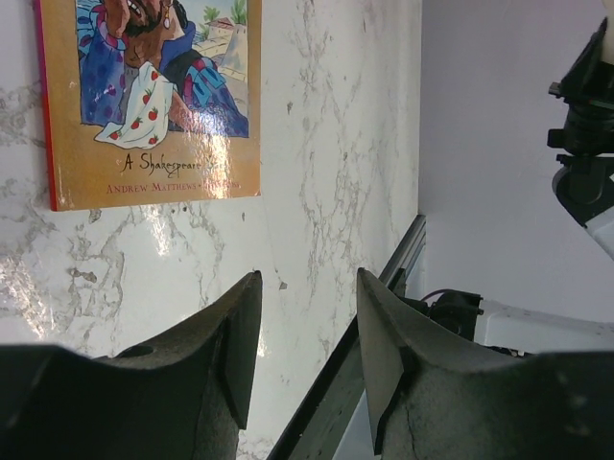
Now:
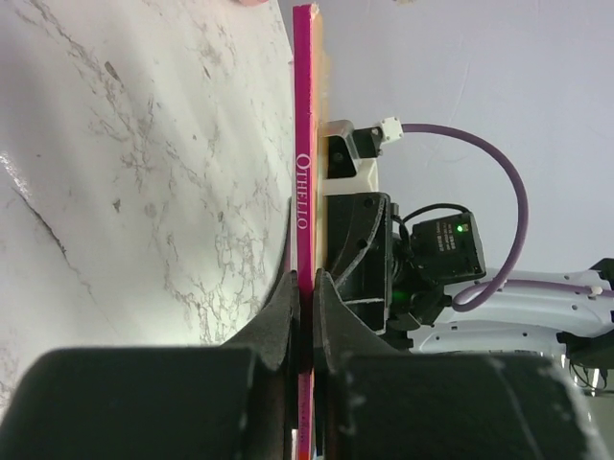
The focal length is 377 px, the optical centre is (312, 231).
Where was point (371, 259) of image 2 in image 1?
moved
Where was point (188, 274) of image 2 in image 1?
[315, 193]
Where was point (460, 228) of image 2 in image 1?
moved
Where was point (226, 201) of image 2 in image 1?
[352, 145]
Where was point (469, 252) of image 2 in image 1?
moved
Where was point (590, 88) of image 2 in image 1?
out of view
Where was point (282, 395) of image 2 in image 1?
on the gripper
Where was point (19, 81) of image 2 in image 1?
out of view
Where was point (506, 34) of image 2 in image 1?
out of view
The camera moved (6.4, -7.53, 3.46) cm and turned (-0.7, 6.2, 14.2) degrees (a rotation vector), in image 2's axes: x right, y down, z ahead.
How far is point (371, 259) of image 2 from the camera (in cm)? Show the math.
In image 1: it moved, so can't triangulate
Estimated depth ~ 26.9 cm
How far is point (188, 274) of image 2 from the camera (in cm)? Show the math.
In image 1: (315, 193)
Lens distortion: small
Corrected for the turn = (315, 193) rotated by (0.7, -6.2, -14.2) degrees = (264, 194)
Shift in y = 194 - 274 = -80 px
Pixels from centre = 194 - 231 = -37 px
Depth = (focal length * move down - pixels from centre * move ahead) / shift = (377 * (-7.53) - (-37) * 3.46) / (-80) = (-2838.81 - (-128.02)) / (-80) = -2710.79 / (-80) = 33.9 cm
